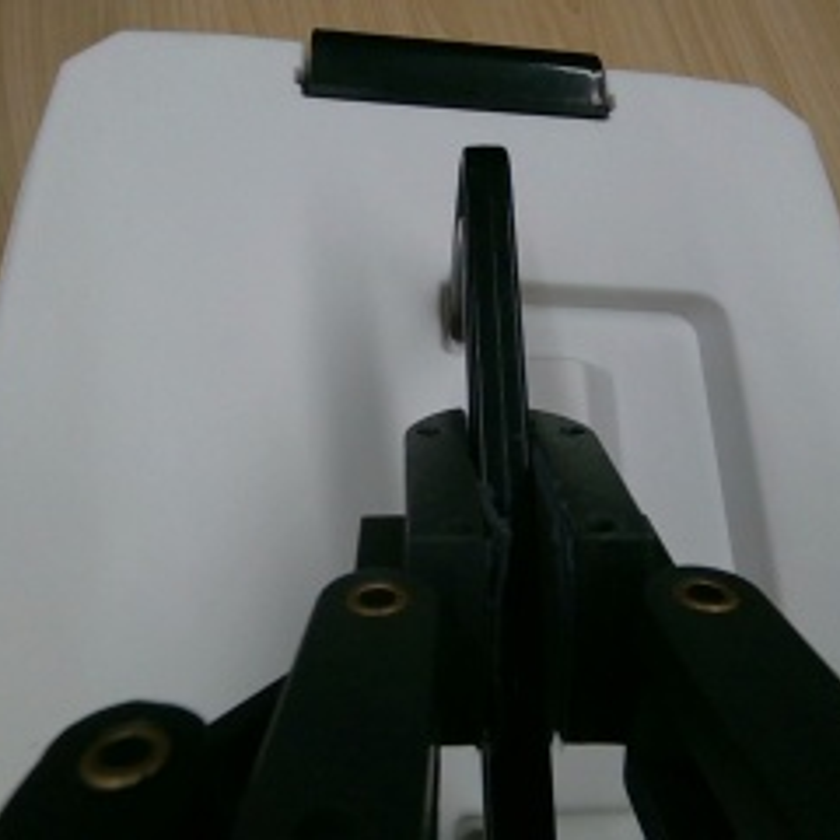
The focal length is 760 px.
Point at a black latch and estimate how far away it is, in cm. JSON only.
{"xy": [453, 71], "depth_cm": 16.4}
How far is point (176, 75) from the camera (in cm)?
15.8
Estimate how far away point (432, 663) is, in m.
0.061
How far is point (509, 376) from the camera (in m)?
0.097
